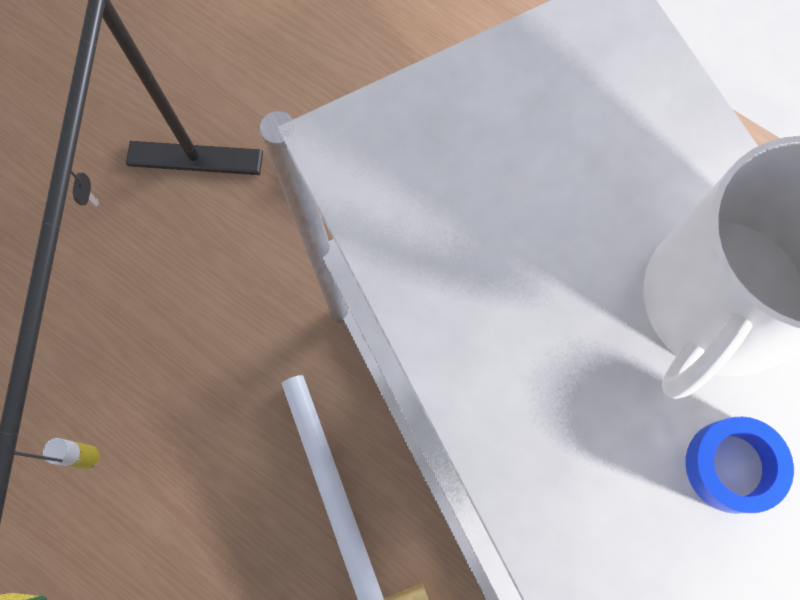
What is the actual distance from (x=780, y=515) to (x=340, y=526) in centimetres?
50.1

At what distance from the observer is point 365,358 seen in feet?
2.90

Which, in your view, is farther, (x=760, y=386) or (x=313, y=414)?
(x=313, y=414)

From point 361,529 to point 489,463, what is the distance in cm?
46.3

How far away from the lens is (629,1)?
0.50 metres

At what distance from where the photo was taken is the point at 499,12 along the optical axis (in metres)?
1.01

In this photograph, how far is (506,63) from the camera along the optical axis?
19.14 inches

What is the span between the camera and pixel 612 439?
42.6 centimetres

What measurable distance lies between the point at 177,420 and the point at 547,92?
582 millimetres

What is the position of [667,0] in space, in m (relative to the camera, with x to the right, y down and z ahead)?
(0.632, -0.707, 1.894)

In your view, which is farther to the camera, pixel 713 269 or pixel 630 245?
pixel 630 245

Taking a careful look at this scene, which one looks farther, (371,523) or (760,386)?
(371,523)

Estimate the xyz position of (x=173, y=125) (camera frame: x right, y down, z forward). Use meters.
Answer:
(-0.245, -0.188, 0.866)

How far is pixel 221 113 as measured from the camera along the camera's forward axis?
981 mm

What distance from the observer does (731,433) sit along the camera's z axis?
1.338ft

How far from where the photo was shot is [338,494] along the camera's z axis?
0.84 m

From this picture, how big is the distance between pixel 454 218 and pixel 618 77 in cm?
13.5
